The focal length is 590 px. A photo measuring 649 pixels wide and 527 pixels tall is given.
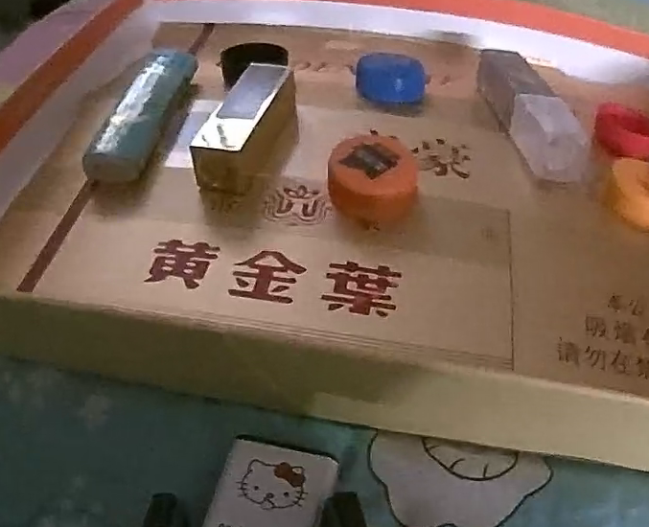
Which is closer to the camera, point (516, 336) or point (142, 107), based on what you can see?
point (516, 336)

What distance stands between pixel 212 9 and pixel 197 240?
17.6cm

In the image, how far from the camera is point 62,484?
128 millimetres

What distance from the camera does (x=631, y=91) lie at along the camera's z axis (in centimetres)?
27.3

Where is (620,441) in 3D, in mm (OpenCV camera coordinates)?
(72, 39, 125)

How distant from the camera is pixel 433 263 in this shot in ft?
0.593

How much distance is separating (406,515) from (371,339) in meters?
0.050

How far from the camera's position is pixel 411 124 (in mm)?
232

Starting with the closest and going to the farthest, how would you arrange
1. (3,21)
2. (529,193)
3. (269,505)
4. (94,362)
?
1. (269,505)
2. (94,362)
3. (529,193)
4. (3,21)

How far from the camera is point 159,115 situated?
0.220 metres

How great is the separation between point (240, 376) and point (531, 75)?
0.178 meters

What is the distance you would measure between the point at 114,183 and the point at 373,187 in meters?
0.094

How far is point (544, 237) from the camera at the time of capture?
19.1 centimetres

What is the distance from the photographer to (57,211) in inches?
7.81

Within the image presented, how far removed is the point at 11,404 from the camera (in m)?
0.143

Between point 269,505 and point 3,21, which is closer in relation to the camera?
point 269,505

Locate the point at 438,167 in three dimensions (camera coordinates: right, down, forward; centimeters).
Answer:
(4.2, -3.6, 21.3)

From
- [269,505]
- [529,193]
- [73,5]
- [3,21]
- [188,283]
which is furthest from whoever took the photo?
[3,21]

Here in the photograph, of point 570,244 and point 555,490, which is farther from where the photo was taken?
point 570,244

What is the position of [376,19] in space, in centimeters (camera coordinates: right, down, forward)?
(2.9, -12.8, 29.1)

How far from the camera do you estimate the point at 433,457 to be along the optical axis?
13.6cm

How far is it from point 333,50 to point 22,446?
0.752 feet

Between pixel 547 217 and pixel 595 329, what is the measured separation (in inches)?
1.87
